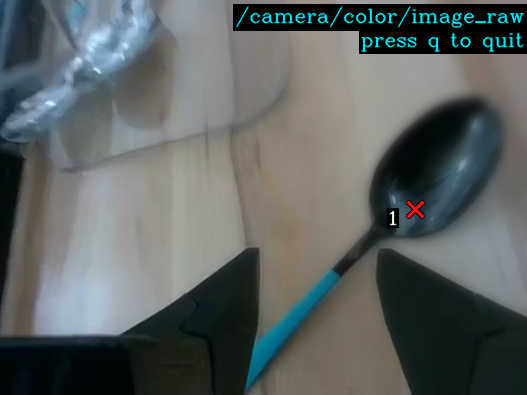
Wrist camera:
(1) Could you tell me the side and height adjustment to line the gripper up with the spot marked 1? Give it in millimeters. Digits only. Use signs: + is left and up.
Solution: (-33, 11)
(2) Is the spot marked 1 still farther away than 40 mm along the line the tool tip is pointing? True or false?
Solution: false
